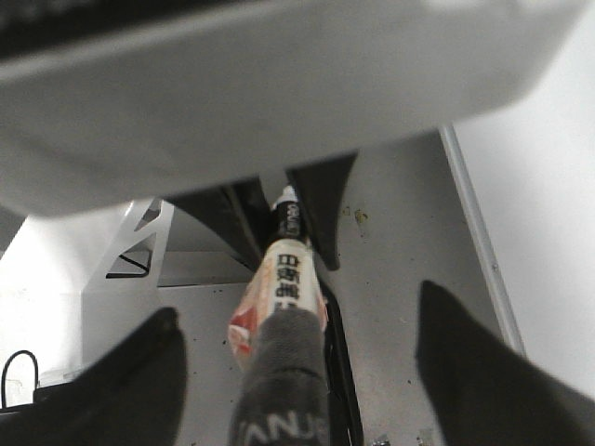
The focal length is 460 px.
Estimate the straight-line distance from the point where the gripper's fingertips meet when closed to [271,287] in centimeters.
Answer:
2.4

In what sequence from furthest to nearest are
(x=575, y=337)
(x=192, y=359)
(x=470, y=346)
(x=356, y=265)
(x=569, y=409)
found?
(x=356, y=265) > (x=192, y=359) > (x=575, y=337) > (x=470, y=346) > (x=569, y=409)

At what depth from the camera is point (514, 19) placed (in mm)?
77

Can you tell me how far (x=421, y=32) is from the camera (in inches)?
2.88

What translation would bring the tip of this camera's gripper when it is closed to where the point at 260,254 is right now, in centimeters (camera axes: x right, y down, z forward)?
(-1.5, -1.7, 4.8)

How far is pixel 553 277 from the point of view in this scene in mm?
350

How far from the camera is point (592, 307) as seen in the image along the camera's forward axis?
321 millimetres

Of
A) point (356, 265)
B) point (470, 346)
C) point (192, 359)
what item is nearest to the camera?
point (470, 346)

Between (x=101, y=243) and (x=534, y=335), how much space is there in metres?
0.394

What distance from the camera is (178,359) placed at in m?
0.107

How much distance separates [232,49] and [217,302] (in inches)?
25.67

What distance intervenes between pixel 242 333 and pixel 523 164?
315mm

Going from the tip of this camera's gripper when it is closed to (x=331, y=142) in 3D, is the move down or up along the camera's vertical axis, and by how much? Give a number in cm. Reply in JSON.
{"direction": "up", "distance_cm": 4.6}

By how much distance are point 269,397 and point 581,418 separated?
0.054m

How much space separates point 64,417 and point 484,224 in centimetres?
40.0

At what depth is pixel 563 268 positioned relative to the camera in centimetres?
34.1

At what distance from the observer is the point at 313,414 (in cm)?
9.1

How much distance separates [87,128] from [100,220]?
1.305ft

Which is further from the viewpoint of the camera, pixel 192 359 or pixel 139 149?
pixel 192 359

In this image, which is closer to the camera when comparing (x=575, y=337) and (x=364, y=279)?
(x=575, y=337)

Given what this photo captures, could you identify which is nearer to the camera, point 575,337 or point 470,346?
point 470,346

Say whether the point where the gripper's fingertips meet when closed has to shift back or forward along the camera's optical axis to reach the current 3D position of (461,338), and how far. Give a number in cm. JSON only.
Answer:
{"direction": "back", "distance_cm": 2.6}

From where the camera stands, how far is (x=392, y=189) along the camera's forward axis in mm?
1159

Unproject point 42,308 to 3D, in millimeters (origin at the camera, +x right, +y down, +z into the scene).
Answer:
(-256, 97, 468)

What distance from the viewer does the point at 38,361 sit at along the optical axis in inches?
17.46

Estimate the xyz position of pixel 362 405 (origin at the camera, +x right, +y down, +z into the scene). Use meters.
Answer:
(0.153, 0.438, 1.044)

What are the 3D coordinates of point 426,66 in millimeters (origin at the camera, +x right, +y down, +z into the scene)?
(23, -25, 80)
